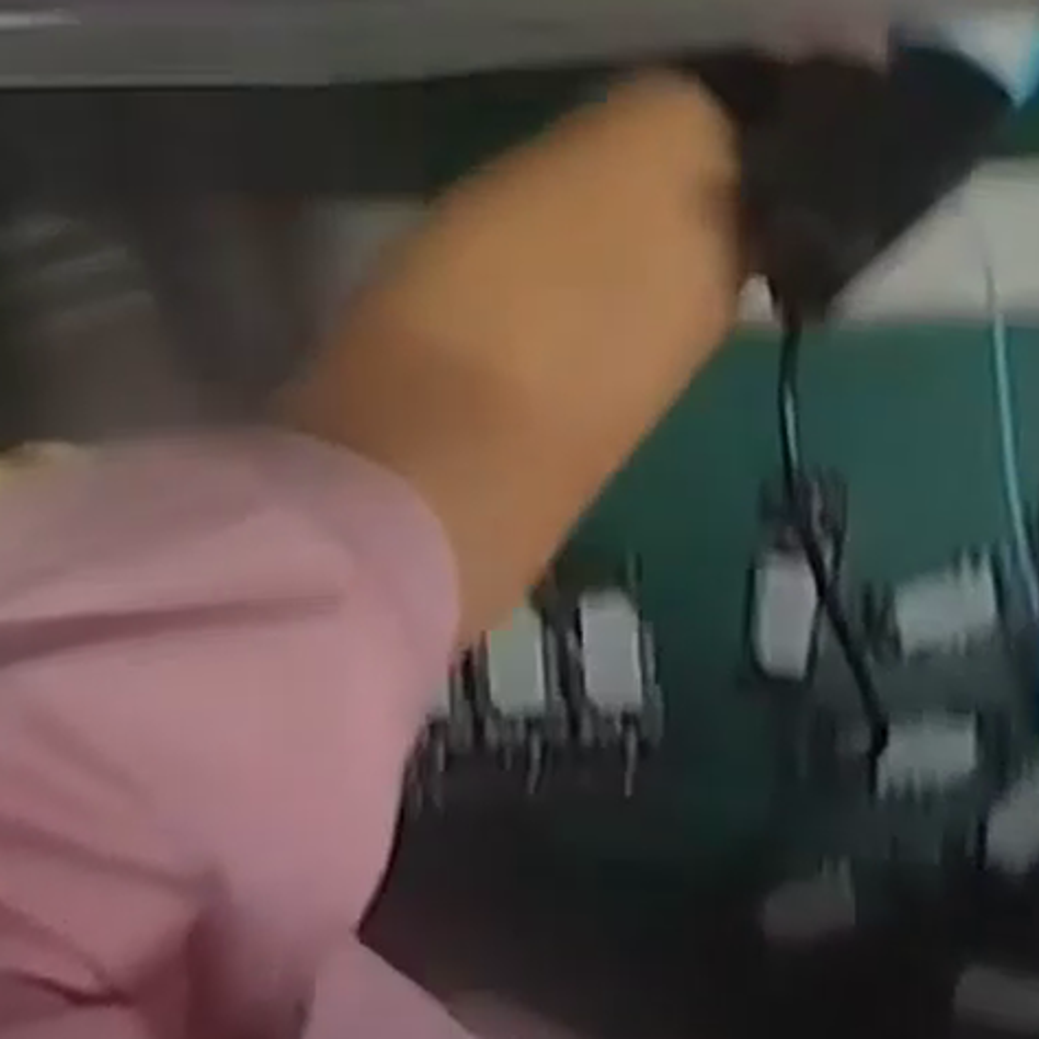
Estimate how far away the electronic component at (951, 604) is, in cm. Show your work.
Edges: (893, 604), (997, 604)
Actual size ≈ 3.3 cm
Size in pixels = 997 − 893 = 104 px
Focal length ≈ 1740 px
Distance from the camera = focal length × actual size ÷ size in pixels = 1740 × 3.3 ÷ 104 = 55.2 cm
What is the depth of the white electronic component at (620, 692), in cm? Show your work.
Edges: (604, 588), (631, 793)
Actual size ≈ 6.2 cm
Size in pixels = √((631 − 604)² + (793 − 588)²) = 207 px
Distance from the camera = focal length × actual size ÷ size in pixels = 1740 × 6.2 ÷ 207 = 52.1 cm
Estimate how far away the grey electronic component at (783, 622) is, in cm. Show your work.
Edges: (786, 551), (780, 680)
Actual size ≈ 4.1 cm
Size in pixels = √((786 − 780)² + (680 − 551)²) = 129 px
Distance from the camera = focal length × actual size ÷ size in pixels = 1740 × 4.1 ÷ 129 = 55.3 cm
